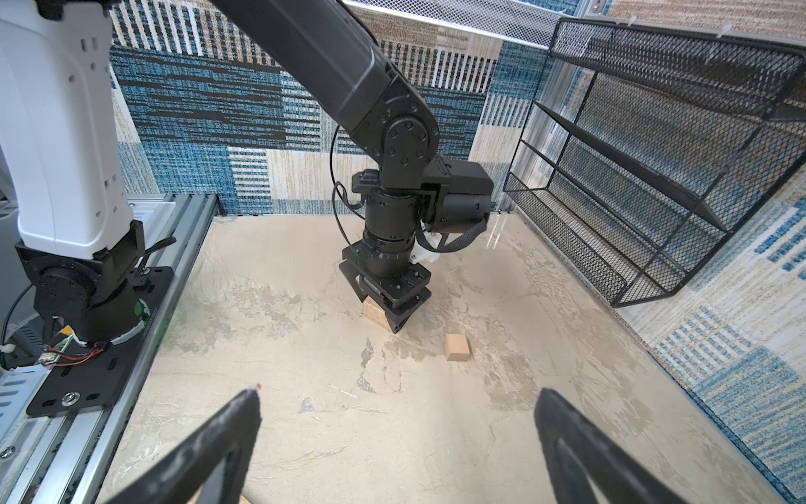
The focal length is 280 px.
> How far do I need to slide sideways to line up with the tan block seen at (457, 350)? Tell me briefly.
3.3 inches right.
